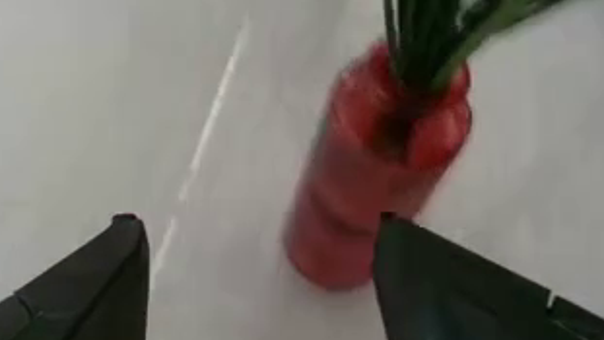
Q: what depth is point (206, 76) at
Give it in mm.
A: 368 mm
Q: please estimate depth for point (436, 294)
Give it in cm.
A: 8.7 cm
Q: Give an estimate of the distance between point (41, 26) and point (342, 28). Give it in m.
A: 0.190 m
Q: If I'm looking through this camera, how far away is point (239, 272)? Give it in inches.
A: 12.1 in
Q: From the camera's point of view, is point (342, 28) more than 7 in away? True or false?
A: True
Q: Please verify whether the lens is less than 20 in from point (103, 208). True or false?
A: True
